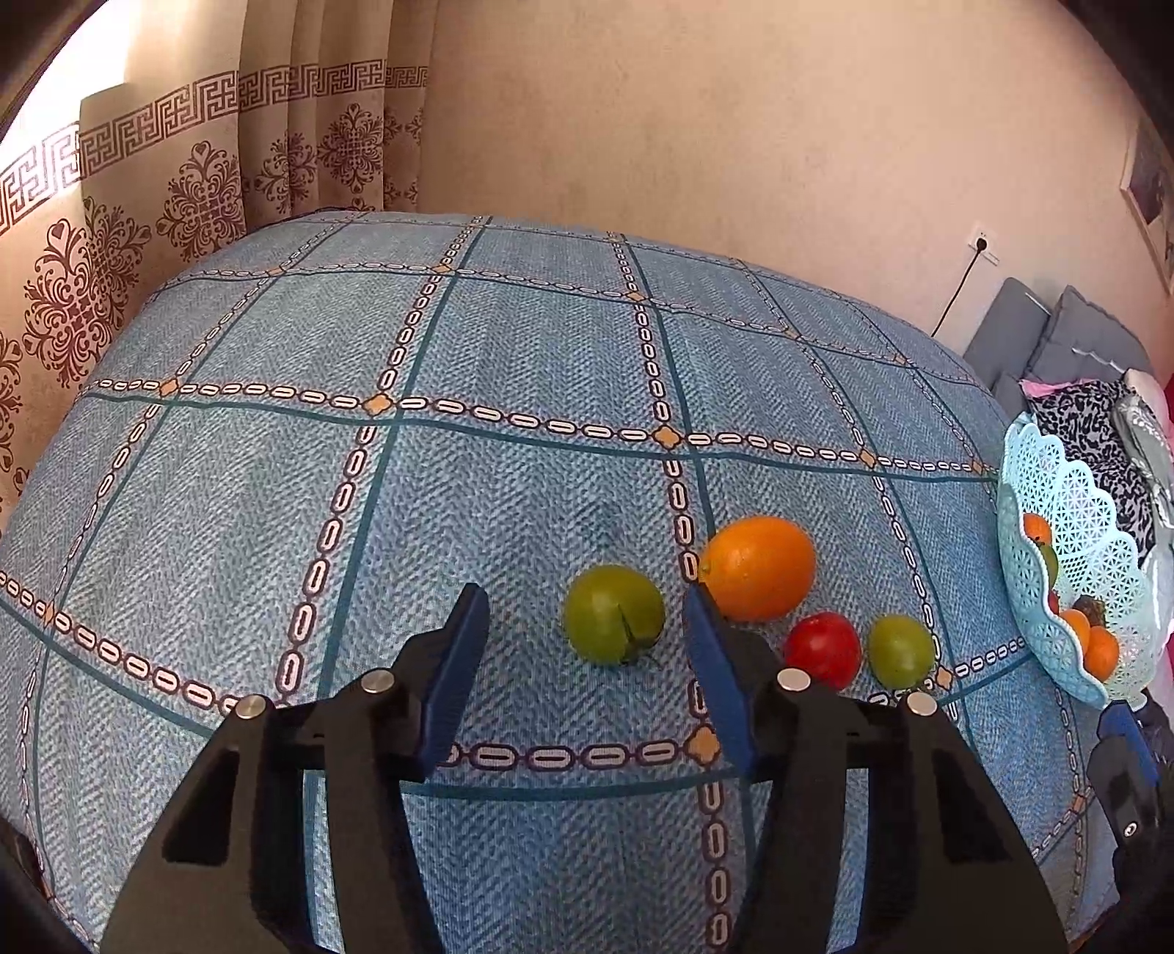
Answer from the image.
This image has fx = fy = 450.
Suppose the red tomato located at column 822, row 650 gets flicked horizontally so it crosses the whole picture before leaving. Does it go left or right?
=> Left.
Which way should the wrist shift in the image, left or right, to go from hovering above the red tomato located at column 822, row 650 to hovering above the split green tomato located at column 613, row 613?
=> Left.
